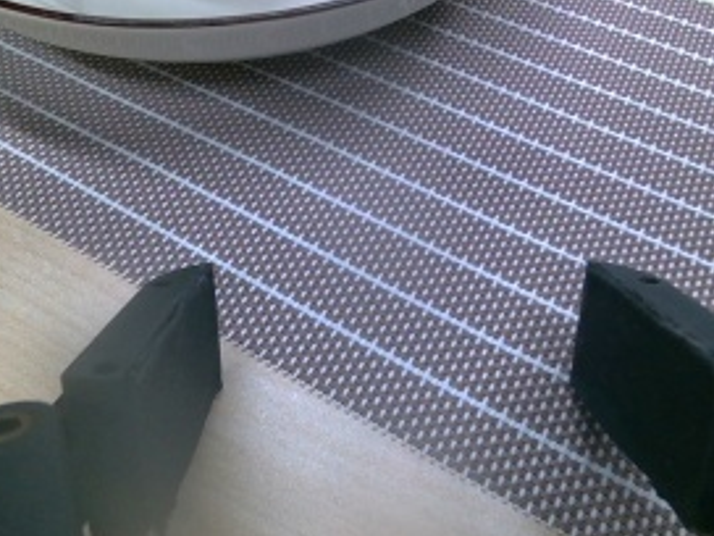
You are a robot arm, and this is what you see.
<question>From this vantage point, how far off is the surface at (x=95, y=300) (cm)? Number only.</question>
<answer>11.4</answer>
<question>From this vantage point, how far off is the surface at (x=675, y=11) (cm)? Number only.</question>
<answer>16.1</answer>
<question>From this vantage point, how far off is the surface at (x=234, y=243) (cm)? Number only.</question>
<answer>12.1</answer>
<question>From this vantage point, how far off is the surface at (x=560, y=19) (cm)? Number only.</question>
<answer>15.9</answer>
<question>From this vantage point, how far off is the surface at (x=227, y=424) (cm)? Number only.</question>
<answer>10.2</answer>
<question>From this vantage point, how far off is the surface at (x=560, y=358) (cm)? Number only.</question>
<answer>10.9</answer>
